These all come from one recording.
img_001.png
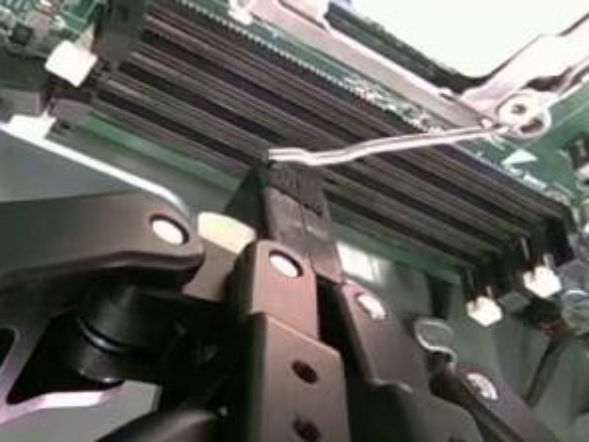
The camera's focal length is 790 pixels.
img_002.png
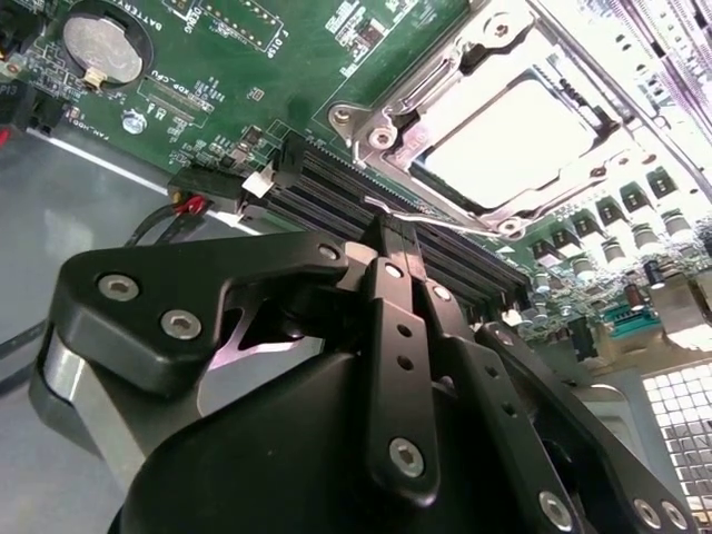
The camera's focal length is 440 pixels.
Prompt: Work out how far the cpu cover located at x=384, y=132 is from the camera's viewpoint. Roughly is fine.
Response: Somewhere near 5 inches.

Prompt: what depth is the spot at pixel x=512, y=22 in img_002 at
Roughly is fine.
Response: 4 inches from the camera.

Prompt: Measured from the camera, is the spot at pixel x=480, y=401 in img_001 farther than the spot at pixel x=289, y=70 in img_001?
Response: No.

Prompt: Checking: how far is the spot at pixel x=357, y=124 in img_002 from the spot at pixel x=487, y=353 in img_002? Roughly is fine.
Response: roughly 3 inches

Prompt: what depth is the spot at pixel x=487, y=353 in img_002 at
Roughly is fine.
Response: 4 inches.

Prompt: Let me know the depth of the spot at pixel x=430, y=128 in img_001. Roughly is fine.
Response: Looks like 8 inches.

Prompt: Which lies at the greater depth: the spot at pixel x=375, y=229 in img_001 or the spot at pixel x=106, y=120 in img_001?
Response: The farther one is the spot at pixel x=375, y=229 in img_001.

